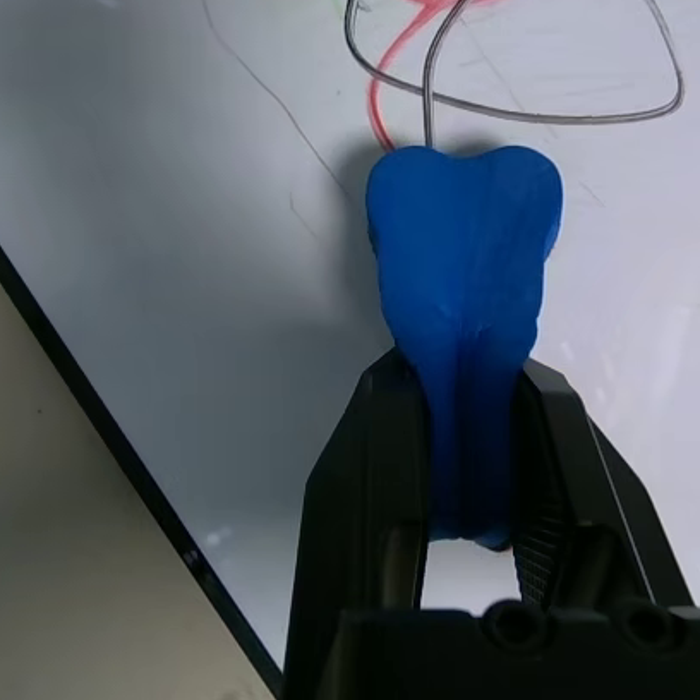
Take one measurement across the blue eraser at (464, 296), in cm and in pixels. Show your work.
Physical span ≈ 7.2 cm
Endpoints: (464, 156), (464, 536)
Span in the image = 536 - 156 = 380 px
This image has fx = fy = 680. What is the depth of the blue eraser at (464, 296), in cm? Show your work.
Depth = focal length * physical span / span in the image = 680 * 7.2 / 380 = 12.9 cm
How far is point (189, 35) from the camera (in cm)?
15.2
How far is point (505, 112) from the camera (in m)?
0.153
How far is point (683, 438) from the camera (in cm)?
15.9
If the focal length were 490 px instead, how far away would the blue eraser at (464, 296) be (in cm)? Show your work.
Depth = focal length * physical span / span in the image = 490 * 7.2 / 380 = 9.3 cm
